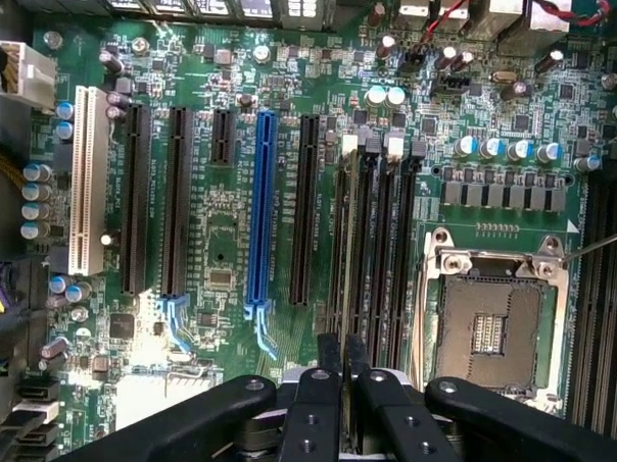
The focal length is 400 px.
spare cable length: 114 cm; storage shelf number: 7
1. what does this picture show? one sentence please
it shows a black gripper holding a thin board above the memory slots of a green computer motherboard.
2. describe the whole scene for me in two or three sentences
a green computer motherboard fills most of the view, with a row of expansion slots on the left, memory slots in the middle and an empty cpu socket on the right. a black gripper reaches in from the bottom, holding a thin upright board over the memory slots. small capacitors and chips are dotted all around the board.
3. What depth would a depth sensor at the camera report for the surface at (566, 337)? Give it in inches.
7.9
4. What's the z-distance of the processor socket located at (492, 320) from the camera? Give it in inches.
7.8
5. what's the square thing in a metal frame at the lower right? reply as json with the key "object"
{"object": "cpu socket"}
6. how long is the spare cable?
the spare cable is 114 cm long.
7. I want to know how far the surface at (499, 27) is from the camera. Give it in inches.
7.0
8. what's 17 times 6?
it's 102
